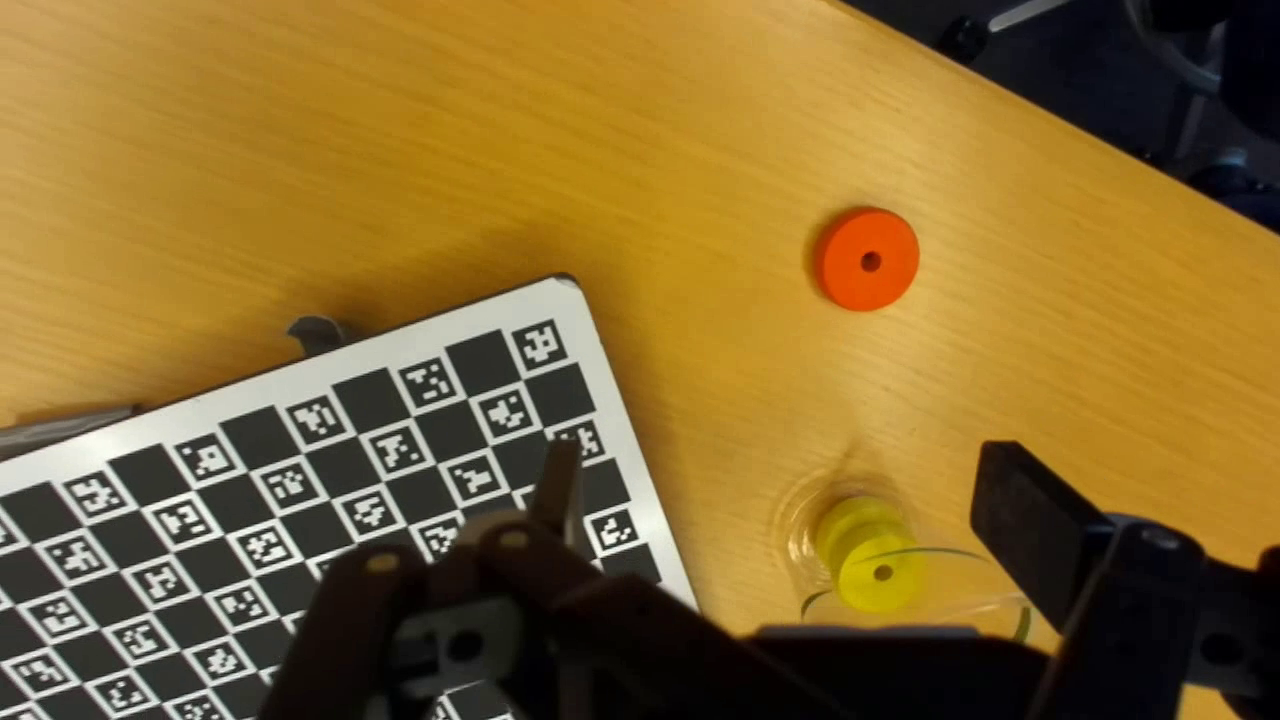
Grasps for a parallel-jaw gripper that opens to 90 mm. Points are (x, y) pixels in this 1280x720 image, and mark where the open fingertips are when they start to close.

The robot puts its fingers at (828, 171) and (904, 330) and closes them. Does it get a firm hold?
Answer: Yes

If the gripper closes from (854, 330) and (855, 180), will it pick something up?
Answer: Yes

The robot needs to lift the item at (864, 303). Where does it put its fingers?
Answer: [[824, 329], [899, 181]]

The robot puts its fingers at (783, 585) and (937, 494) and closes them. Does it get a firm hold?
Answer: Yes

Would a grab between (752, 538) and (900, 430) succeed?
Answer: No

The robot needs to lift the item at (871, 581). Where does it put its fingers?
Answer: [[801, 581], [922, 503]]

